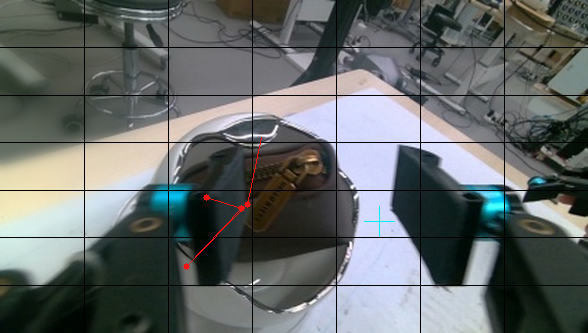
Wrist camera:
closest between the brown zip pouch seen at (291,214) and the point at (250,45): The brown zip pouch seen at (291,214).
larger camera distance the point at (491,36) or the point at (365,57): The point at (491,36).
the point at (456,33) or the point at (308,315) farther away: The point at (456,33).
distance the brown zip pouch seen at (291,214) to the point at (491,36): 13 feet.
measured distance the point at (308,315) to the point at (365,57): 6 feet.
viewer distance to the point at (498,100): 10 feet.
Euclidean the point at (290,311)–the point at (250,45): 7 feet.
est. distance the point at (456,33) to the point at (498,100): 3 feet.
